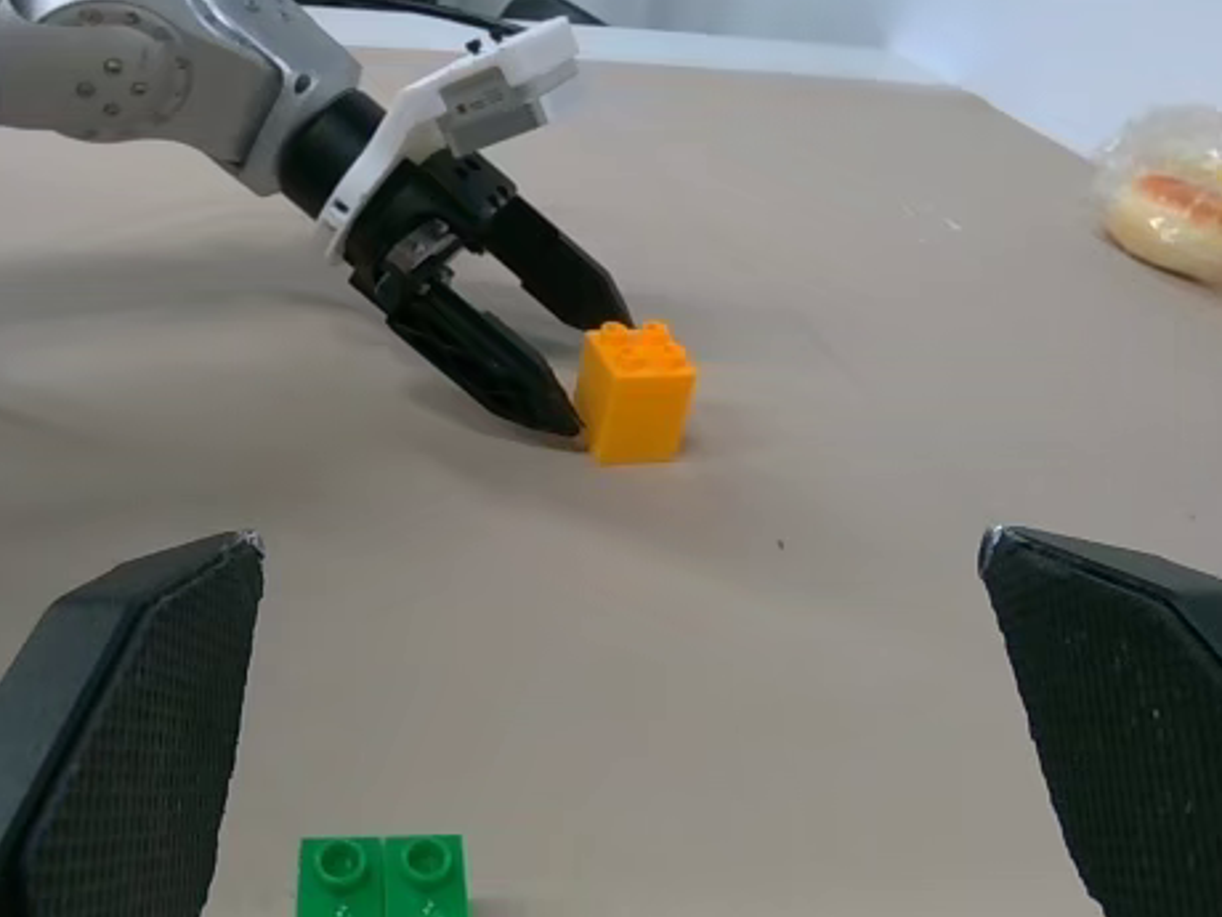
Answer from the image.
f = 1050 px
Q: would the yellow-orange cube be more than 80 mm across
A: No
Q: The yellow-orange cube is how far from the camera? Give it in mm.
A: 343 mm
